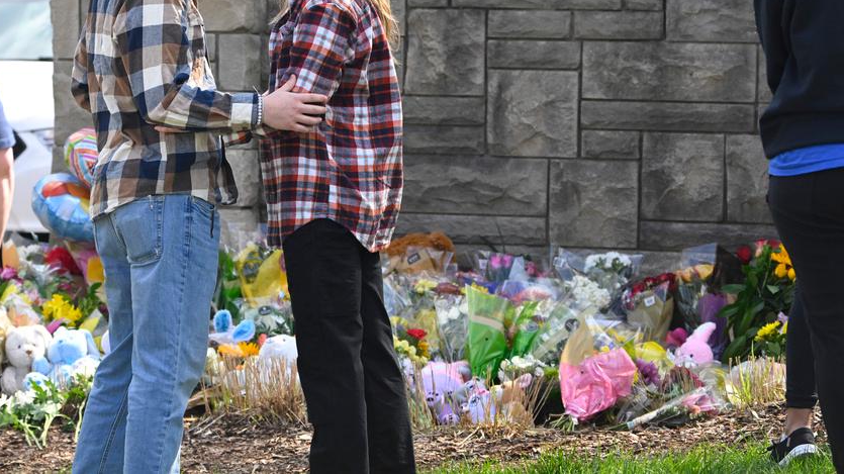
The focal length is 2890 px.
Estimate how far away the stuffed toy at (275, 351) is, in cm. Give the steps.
Edge pixels: (259, 350), (297, 350)
Physical span: about 12.7 cm
Span in pixels = 297 - 259 = 38 px
Distance = focal length * physical span / span in pixels = 2890 * 12.7 / 38 = 965.9 cm
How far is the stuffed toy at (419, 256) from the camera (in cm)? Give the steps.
Edge pixels: (384, 254), (454, 253)
Physical span: about 28.3 cm
Span in pixels = sqrt((454 - 384)^2 + (254 - 253)^2) = 70 px
Distance = focal length * physical span / span in pixels = 2890 * 28.3 / 70 = 1168.4 cm
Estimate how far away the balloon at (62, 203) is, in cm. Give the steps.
Edge pixels: (62, 172), (62, 240)
Physical span: about 26.4 cm
Span in pixels = 240 - 172 = 68 px
Distance = focal length * physical span / span in pixels = 2890 * 26.4 / 68 = 1122.0 cm
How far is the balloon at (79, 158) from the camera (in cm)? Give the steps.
Edge pixels: (89, 128), (89, 188)
Physical span: about 23.6 cm
Span in pixels = 188 - 128 = 60 px
Distance = focal length * physical span / span in pixels = 2890 * 23.6 / 60 = 1136.7 cm
